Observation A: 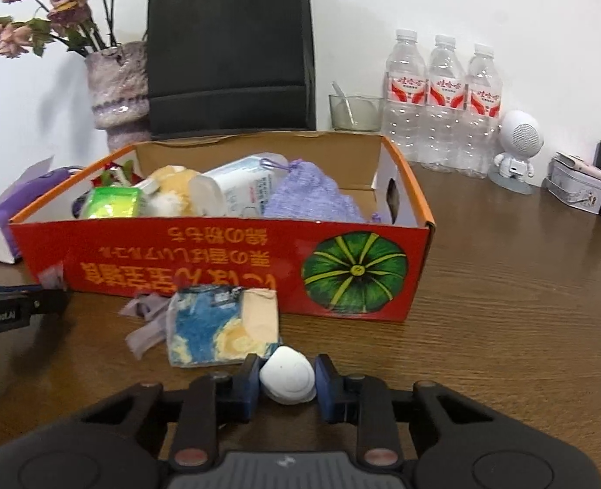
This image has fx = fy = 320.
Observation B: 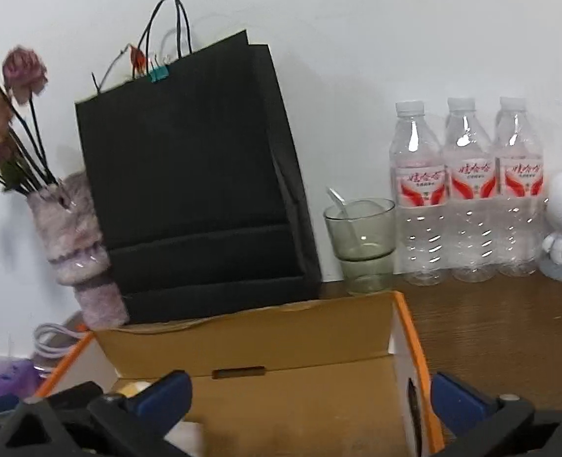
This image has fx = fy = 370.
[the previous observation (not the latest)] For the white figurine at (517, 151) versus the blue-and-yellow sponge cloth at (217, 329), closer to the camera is the blue-and-yellow sponge cloth.
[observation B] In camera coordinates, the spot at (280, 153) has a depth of 15 inches.
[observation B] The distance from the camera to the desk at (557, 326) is 11 inches.
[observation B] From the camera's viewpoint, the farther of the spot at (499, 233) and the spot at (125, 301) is the spot at (125, 301).
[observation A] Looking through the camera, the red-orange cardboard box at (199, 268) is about 7 inches away.
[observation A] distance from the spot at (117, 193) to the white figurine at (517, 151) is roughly 21 inches
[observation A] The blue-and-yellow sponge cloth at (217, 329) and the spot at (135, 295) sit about 3 inches from each other.
